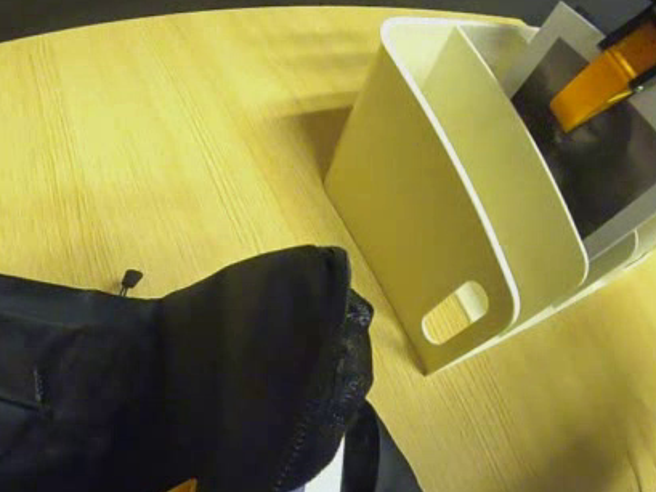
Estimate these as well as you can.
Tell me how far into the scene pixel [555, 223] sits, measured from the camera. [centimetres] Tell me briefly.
About 36.4 centimetres from the camera.
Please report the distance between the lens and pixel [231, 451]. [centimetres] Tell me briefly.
Depth: 12.4 centimetres.
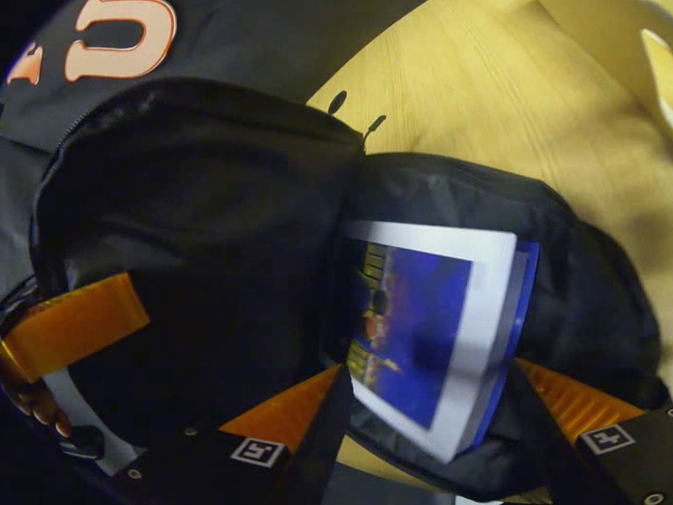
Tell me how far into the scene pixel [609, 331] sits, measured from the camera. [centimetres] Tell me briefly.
About 10.9 centimetres from the camera.
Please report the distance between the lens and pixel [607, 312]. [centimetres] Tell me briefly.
Depth: 11.3 centimetres.
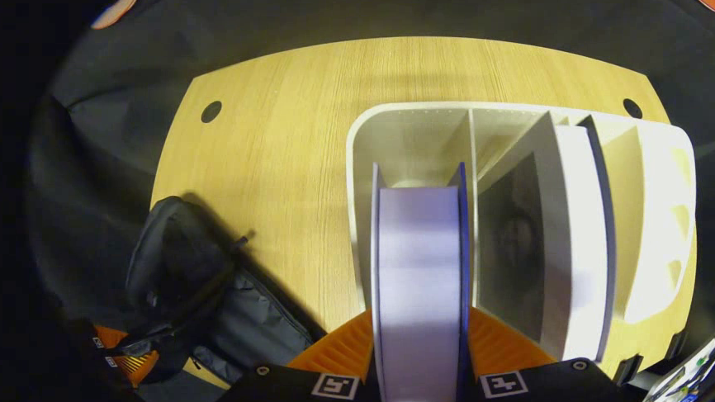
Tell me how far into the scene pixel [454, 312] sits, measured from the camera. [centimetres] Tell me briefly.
About 9.9 centimetres from the camera.
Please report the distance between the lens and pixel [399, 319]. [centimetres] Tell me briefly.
Depth: 10.2 centimetres.
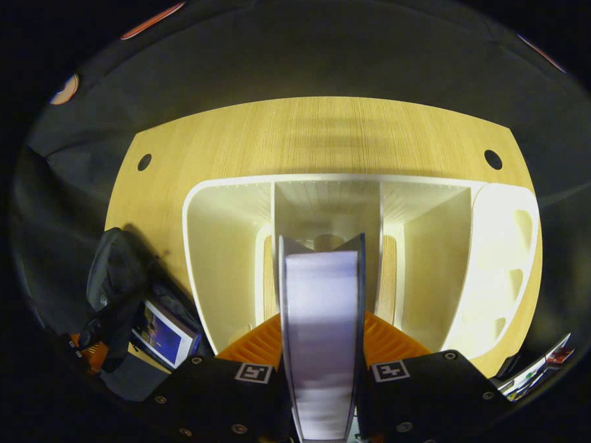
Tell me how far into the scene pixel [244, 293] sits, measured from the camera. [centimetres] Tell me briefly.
About 30.4 centimetres from the camera.
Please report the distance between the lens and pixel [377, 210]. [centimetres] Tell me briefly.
Depth: 15.5 centimetres.
